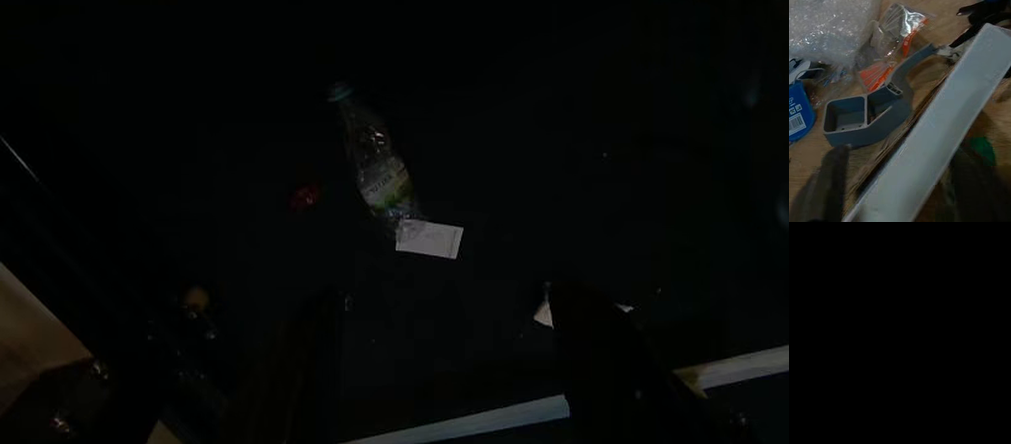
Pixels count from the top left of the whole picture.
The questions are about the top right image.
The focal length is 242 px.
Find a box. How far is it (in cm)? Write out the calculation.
Pixel: (938, 130)
Edges: (909, 133), (950, 160)
Apparent size = sqrt((950 - 909)^2 + (160 - 133)^2) = 49 px
Real size ≈ 1.9 cm
Depth = focal length * real size / apparent size = 242 * 1.9 / 49 = 9.4 cm
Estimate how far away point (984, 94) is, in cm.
10.6
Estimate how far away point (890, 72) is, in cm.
27.2
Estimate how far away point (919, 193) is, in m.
0.095
